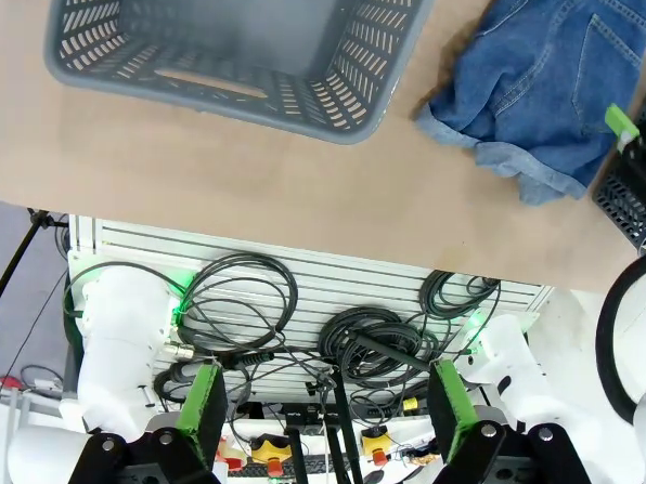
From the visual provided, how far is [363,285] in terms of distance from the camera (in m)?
0.729

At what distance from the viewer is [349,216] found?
45.0cm

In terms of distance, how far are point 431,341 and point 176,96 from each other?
2.659 ft

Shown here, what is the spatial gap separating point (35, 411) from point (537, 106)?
265.9cm

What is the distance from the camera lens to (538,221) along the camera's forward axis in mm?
512

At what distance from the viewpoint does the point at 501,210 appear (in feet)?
1.598

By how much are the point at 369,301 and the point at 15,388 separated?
7.798 ft

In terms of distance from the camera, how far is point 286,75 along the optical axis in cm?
33.3

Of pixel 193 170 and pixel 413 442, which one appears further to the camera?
pixel 413 442

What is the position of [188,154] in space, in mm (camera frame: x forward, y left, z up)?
(369, 134, 88)

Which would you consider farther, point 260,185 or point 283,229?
point 283,229

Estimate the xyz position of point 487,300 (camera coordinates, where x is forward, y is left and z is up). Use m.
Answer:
(0.828, -0.371, -0.131)

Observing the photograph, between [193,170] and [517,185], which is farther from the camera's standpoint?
[517,185]

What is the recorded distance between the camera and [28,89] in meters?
0.286

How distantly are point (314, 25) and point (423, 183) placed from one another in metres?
0.216

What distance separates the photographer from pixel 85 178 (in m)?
0.358

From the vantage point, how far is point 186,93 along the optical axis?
0.220 meters
